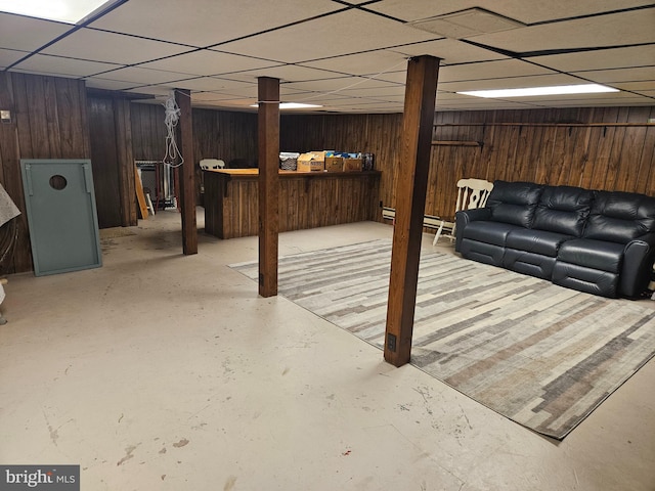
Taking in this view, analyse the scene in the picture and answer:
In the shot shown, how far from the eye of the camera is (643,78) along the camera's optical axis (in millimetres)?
2832

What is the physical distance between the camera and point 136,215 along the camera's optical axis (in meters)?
6.93

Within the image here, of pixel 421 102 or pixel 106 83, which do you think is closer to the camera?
pixel 421 102

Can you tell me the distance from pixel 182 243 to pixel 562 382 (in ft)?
14.6

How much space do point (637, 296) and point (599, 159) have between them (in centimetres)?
176

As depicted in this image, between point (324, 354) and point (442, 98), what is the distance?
10.4 feet

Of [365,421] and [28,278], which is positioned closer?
[365,421]

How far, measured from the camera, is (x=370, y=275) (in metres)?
4.72

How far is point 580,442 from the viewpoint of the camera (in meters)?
2.20

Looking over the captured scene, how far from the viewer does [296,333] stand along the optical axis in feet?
10.7

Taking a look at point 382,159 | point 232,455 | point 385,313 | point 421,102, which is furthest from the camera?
point 382,159

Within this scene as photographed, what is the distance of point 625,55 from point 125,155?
247 inches

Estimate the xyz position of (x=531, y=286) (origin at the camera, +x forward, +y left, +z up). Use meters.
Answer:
(4.49, -2.19, -0.44)

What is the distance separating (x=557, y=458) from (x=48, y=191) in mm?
4757

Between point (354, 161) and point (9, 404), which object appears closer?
point (9, 404)

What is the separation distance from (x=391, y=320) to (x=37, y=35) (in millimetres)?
2656

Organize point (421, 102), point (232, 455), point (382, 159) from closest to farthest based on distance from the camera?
point (232, 455), point (421, 102), point (382, 159)

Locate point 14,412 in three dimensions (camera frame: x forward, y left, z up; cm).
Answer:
(222, 166, -89)

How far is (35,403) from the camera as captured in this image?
7.55 ft

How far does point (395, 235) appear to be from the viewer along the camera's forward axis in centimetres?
275

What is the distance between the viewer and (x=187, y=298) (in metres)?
3.83

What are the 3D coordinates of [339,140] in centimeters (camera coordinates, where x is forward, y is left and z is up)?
(840, -24, 210)

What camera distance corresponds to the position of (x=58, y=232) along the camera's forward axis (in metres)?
4.32
